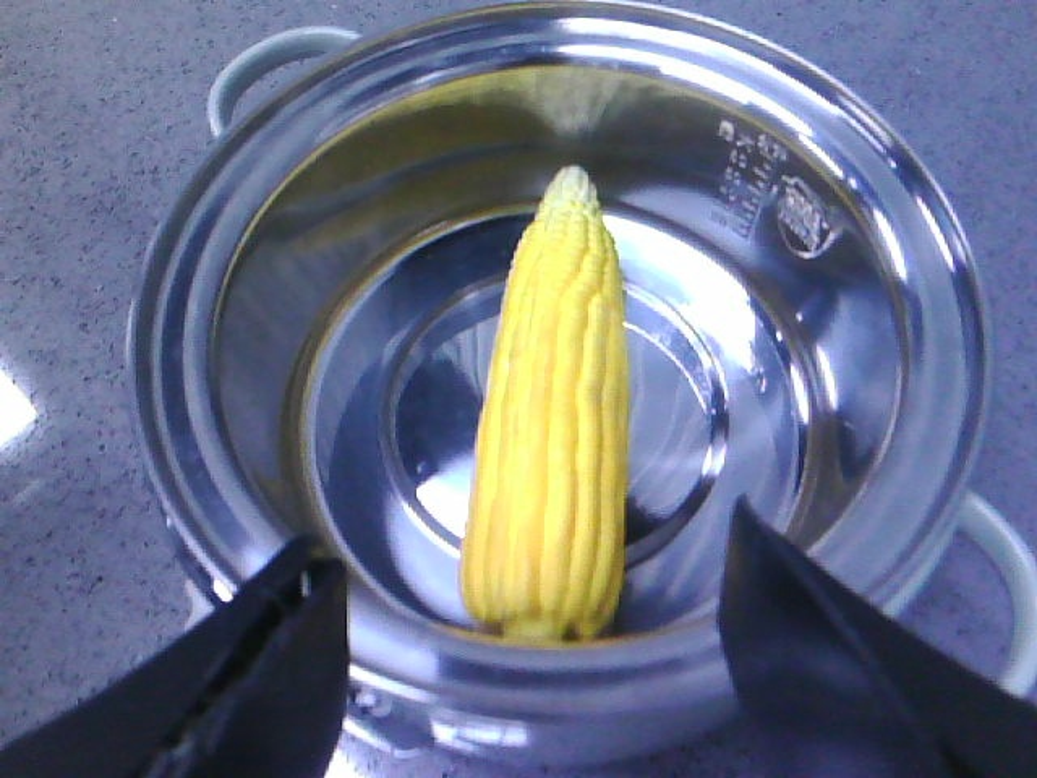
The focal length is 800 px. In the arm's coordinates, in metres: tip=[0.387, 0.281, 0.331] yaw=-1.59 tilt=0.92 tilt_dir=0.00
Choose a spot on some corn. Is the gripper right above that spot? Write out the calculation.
Corn: pixel (541, 550)
Going straight down, the gripper lands at: (545, 686)
Offset right in the image: about 0.000 m
Offset up in the image: about 0.039 m
Image right, in the arm's axes = (cos(yaw), sin(yaw)) = (cos(-1.59), sin(-1.59)) = (-0.019, -1.000)
Image up, in the arm's axes = (-sin(yaw), cos(yaw)) = (1.000, -0.019)
Move = offset right * image right + offset up * image up = 0.000 * (-0.019, -1.000) + 0.039 * (1.000, -0.019) = (0.039, -0.001) m
Goal = tip + move = (0.387, 0.281) + (0.039, -0.001) = (0.426, 0.280) m
Length of the move = sqrt(0.039^2 + (-0.001)^2) = 0.039 m
Lined up (within 0.02 m)? 0.039 >= 0.02, so no
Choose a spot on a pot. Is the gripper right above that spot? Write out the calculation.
Pot: pixel (315, 312)
Going straight down, the gripper lands at: (545, 686)
Offset right in the image: about -0.080 m
Offset up in the image: about 0.137 m
Image right, in the arm's axes = (cos(yaw), sin(yaw)) = (cos(-1.59), sin(-1.59)) = (-0.019, -1.000)
Image up, in the arm's axes = (-sin(yaw), cos(yaw)) = (1.000, -0.019)
Move = offset right * image right + offset up * image up = -0.080 * (-0.019, -1.000) + 0.137 * (1.000, -0.019) = (0.139, 0.077) m
Goal = tip + move = (0.387, 0.281) + (0.139, 0.077) = (0.526, 0.358) m
Length of the move = sqrt(0.139^2 + 0.077^2) = 0.159 m
Lined up (within 0.02 m)? 0.159 >= 0.02, so no
